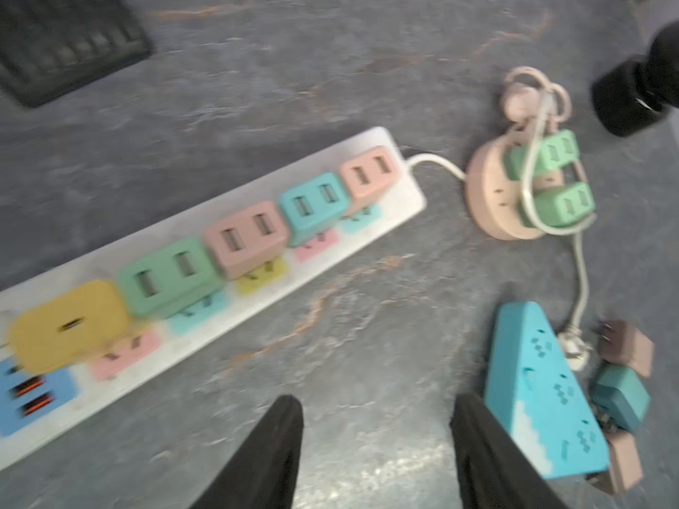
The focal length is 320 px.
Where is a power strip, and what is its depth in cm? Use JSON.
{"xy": [92, 380], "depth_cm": 17.3}
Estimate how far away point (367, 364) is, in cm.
25.3
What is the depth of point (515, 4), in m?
0.416
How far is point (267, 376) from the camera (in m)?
0.228
